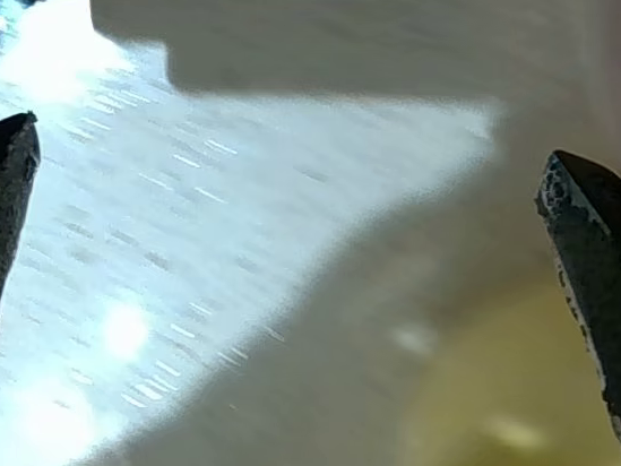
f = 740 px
- Estimate how far from the lens the point at (182,158) is. [cm]
- 16.6 centimeters
- Looking at this photo, what's the depth of the point at (550,450) in cm?
- 22.1 centimeters
- Which is farther from the spot the photo was taken from, the point at (499,152) or the point at (42,367)?
- The point at (42,367)
- Determine whether the point at (102,86) is positioned at a distance of less than 9 centimeters from the camera. Yes or no?
- No
- Farther one, the point at (535,94) or the point at (546,310)?
- The point at (546,310)
- Length of the straight line joining the point at (499,152) and the point at (42,367) in cm?
- 13.1 centimeters
- Can you measure the point at (535,94) to the point at (182,158) in cm?
- 7.9 centimeters
- how far is it the point at (550,450) to the point at (102,86)
[cm]
- 16.0 centimeters
